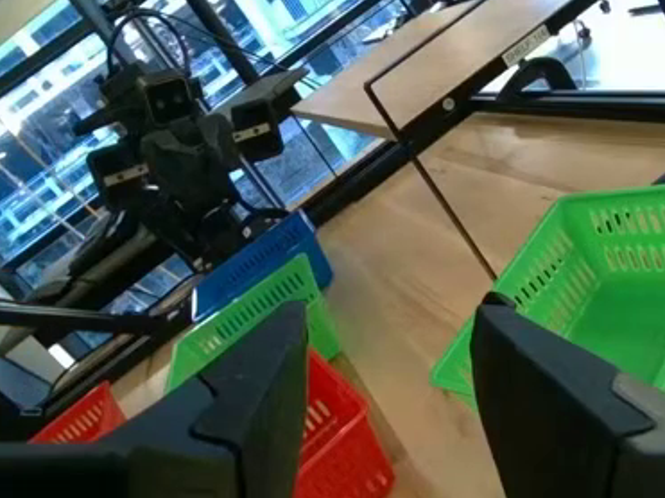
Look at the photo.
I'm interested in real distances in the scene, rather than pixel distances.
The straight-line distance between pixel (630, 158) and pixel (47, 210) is 3355 mm.
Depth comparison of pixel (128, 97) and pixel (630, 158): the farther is pixel (128, 97).
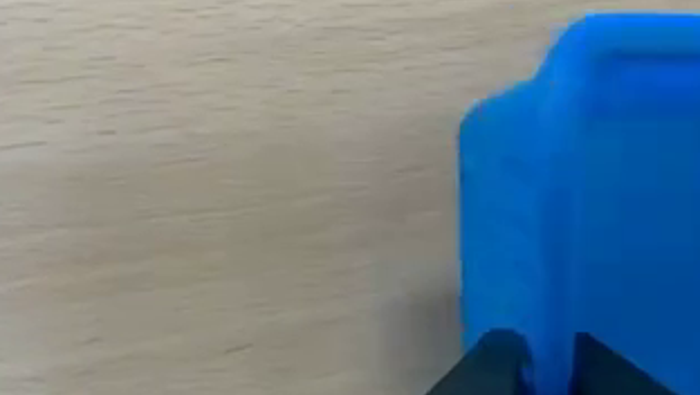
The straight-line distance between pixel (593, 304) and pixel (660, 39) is 77 mm.
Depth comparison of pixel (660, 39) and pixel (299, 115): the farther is pixel (299, 115).
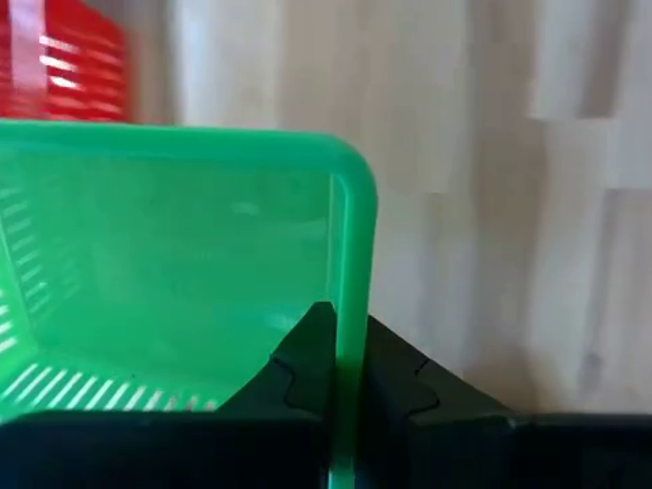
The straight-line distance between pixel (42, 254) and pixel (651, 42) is 322 mm.
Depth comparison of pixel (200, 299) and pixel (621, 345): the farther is pixel (621, 345).
